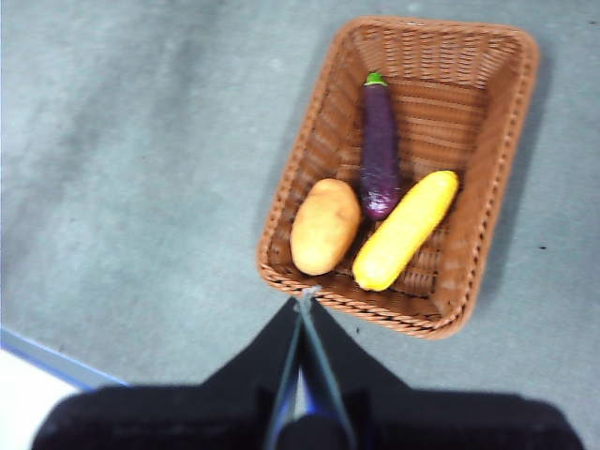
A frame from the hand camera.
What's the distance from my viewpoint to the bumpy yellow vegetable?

37.3 cm.

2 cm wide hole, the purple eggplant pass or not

No.

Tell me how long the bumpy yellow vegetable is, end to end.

13.4 cm.

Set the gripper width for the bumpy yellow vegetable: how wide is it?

4.0 cm.

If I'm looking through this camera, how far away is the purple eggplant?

40.3 cm.

